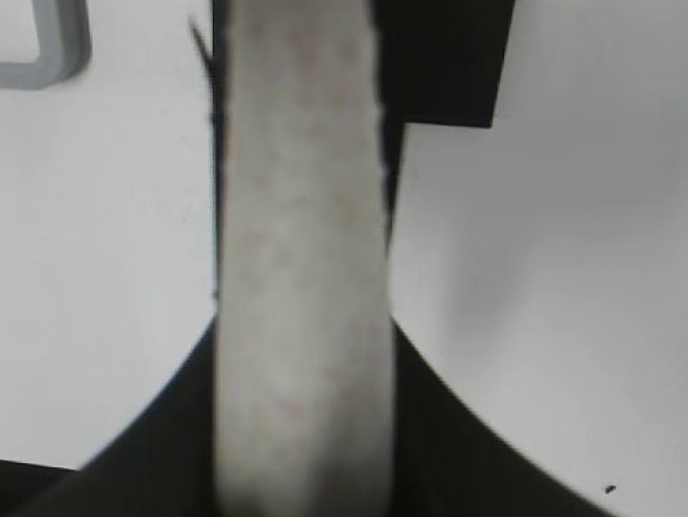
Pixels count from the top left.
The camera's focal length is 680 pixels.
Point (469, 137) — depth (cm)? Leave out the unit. 19
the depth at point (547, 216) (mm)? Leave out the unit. 202
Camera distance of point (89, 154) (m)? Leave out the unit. 0.20
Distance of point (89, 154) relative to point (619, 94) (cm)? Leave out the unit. 15
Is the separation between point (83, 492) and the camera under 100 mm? yes
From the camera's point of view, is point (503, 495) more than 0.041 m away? yes
